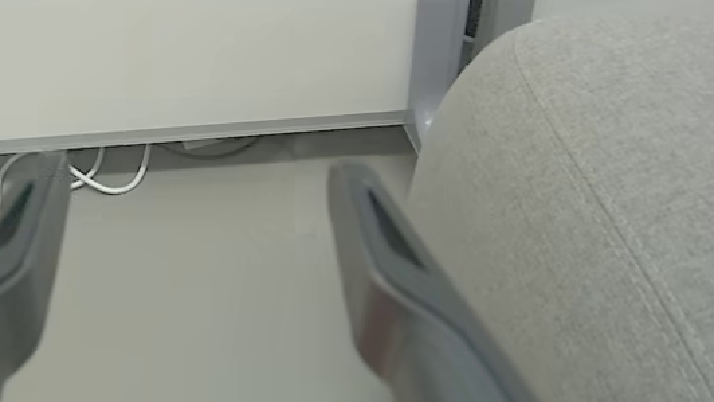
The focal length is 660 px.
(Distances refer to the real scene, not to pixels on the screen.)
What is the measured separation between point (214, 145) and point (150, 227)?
166 millimetres

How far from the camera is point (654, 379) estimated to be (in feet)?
0.82

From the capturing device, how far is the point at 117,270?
682 millimetres

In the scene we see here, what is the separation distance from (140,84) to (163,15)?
8.9 centimetres

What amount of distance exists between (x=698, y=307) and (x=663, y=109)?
0.11 meters

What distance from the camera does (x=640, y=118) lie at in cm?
32.6

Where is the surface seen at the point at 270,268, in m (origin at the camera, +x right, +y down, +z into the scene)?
(-0.094, 0.072, 0.704)

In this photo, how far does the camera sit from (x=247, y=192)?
31.01 inches

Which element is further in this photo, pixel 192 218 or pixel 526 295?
pixel 192 218

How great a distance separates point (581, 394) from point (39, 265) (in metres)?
0.24

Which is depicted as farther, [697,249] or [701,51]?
[701,51]

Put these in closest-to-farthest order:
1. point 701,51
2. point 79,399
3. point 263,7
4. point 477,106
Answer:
point 701,51 < point 477,106 < point 79,399 < point 263,7

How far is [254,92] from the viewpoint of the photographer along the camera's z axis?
0.73 meters

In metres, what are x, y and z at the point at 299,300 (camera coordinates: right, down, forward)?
(-0.060, 0.100, 0.675)

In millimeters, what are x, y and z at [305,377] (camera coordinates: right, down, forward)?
(-50, 159, 613)

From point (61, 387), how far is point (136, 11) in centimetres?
37.8

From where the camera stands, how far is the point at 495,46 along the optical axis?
43.5cm

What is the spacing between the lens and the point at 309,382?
0.61 metres

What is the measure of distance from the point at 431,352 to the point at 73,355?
60.7cm

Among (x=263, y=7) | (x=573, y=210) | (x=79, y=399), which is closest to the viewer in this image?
(x=573, y=210)

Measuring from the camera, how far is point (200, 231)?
73.4 centimetres

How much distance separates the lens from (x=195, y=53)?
684 mm

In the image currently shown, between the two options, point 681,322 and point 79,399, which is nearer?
point 681,322
